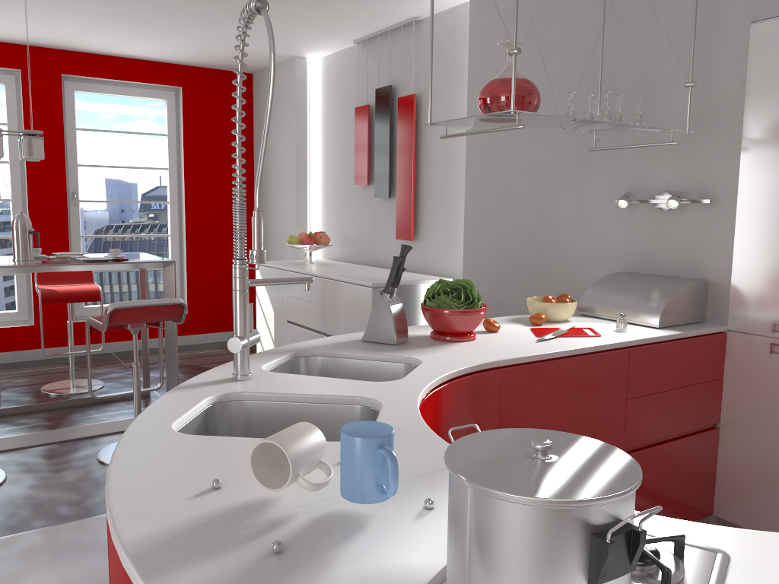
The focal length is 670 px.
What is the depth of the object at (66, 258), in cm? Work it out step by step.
Opposite edges: (46, 258), (81, 258)
True span ≈ 20.9 cm
Span in pixels = 81 − 46 = 35 px
Depth = focal length × true span ÷ span in pixels = 670 × 20.9 ÷ 35 = 400.1 cm
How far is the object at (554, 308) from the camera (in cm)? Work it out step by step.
Opposite edges: (527, 303), (576, 309)
True span ≈ 20.1 cm
Span in pixels = √((576 − 527)² + (309 − 303)²) = 49 px
Depth = focal length × true span ÷ span in pixels = 670 × 20.1 ÷ 49 = 274.8 cm
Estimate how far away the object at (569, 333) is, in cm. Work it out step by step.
Opposite edges: (532, 332), (597, 332)
True span ≈ 24.0 cm
Span in pixels = 597 − 532 = 65 px
Depth = focal length × true span ÷ span in pixels = 670 × 24.0 ÷ 65 = 247.4 cm
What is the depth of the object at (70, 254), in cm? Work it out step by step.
Opposite edges: (50, 254), (86, 254)
True span ≈ 22.7 cm
Span in pixels = 86 − 50 = 36 px
Depth = focal length × true span ÷ span in pixels = 670 × 22.7 ÷ 36 = 422.5 cm
